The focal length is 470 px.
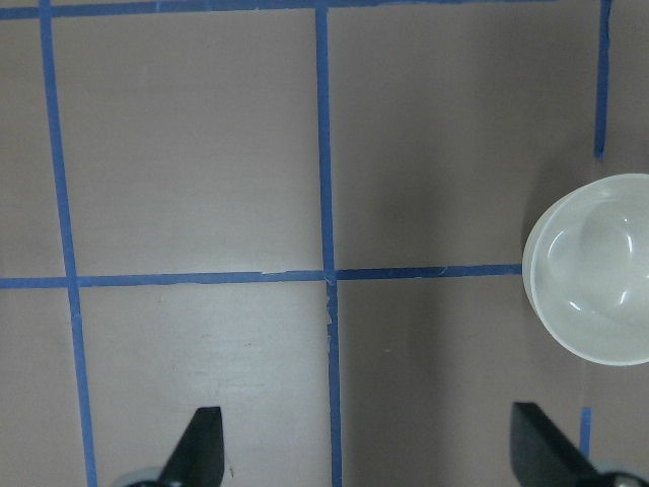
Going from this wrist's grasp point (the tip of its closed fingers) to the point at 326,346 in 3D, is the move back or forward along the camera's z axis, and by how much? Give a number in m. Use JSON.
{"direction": "forward", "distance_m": 0.282}

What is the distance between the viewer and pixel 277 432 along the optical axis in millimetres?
453

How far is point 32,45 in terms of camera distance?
16.11 inches

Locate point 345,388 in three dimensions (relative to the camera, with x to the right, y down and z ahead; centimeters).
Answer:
(1.7, 13.6, 44.7)

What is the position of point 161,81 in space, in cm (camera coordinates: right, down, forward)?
(-14.5, -14.4, 41.3)

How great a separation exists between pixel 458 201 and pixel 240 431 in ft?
0.983

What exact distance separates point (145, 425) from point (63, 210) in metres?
0.217

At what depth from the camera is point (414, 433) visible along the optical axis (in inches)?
17.83

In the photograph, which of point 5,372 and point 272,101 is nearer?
point 272,101

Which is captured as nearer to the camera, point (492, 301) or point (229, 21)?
point (229, 21)

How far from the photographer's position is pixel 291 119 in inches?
16.42

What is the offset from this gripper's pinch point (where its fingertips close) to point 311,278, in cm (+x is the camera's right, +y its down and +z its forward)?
(-2.7, -2.7, 27.5)

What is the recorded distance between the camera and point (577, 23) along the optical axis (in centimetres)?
40.7

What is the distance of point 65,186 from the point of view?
42.5 cm

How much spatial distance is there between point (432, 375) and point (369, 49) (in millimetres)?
303

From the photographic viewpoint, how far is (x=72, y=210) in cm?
42.7

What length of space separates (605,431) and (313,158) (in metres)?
0.383

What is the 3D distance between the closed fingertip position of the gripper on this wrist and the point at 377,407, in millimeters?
308

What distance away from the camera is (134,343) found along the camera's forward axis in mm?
442

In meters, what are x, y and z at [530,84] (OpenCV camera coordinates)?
(0.179, -0.141, 0.413)

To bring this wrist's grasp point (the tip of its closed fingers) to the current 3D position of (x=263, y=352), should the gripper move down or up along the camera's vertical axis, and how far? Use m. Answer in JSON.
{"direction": "down", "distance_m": 0.044}

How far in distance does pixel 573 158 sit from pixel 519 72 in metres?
0.091

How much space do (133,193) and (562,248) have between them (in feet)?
1.287

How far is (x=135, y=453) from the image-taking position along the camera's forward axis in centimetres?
45.6
